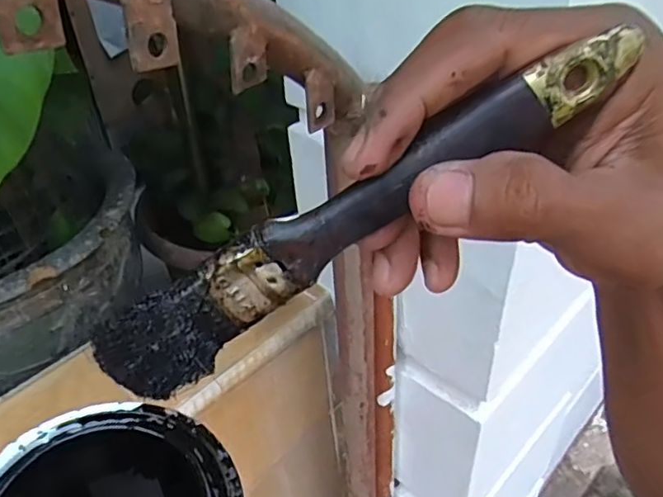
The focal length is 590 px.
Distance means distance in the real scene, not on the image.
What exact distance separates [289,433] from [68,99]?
502 millimetres

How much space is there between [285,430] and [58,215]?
1.326ft

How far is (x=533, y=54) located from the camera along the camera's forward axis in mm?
148

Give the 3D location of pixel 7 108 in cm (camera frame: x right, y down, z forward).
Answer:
(-25.3, -10.9, 46.5)

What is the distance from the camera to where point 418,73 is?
0.147 m

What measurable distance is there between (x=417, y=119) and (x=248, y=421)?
634mm

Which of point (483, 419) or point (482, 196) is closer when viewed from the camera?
point (482, 196)

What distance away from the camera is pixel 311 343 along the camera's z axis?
0.772 meters

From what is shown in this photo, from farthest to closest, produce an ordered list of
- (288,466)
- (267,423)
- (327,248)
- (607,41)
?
(288,466)
(267,423)
(327,248)
(607,41)

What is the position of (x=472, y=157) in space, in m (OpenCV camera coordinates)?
(0.037, -0.024, 0.155)

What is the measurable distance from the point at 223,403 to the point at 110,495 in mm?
291

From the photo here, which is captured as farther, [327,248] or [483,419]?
[483,419]

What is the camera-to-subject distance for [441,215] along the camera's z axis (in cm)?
15.4

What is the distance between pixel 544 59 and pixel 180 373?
136 millimetres

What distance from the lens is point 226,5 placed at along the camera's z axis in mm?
329

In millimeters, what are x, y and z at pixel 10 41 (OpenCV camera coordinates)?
(-135, -86, 250)

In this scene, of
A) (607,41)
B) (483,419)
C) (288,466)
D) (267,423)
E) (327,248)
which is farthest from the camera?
(288,466)

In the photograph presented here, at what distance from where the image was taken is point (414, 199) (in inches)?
6.07

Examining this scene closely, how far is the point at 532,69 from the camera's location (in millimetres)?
148

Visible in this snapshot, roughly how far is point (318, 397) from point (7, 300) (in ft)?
1.377

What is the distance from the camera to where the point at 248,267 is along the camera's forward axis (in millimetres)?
172

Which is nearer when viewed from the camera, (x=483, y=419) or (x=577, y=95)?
(x=577, y=95)

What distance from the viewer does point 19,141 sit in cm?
47.2
